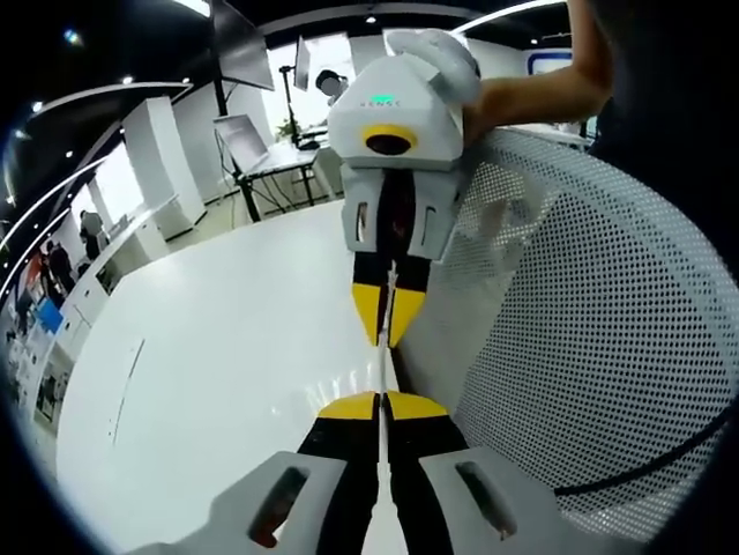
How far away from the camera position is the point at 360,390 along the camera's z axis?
27.4 cm

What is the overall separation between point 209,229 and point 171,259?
293.0 cm

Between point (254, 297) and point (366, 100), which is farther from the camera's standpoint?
point (254, 297)

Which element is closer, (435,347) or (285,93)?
(435,347)

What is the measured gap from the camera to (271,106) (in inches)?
126.25

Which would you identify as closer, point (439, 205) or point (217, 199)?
point (439, 205)

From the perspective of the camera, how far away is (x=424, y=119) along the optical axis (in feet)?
0.266

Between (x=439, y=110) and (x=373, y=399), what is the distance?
0.126 m

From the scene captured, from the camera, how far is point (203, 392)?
28.2 centimetres

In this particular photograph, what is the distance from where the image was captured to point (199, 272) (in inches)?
21.96

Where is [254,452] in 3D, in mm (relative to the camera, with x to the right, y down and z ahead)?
(-149, 213, 215)

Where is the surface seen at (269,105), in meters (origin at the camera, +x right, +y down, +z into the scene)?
(-1.853, -2.988, 3.176)

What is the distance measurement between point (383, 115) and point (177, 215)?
14.933 feet

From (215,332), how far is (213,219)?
3947mm

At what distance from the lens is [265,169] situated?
69.9 centimetres

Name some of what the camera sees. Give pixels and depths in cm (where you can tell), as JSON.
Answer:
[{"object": "glossy white table", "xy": [208, 370], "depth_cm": 31.4}, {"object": "clear resealable bag", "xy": [382, 370]}]

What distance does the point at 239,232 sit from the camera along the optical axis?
70.0 cm

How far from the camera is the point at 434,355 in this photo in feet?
0.969
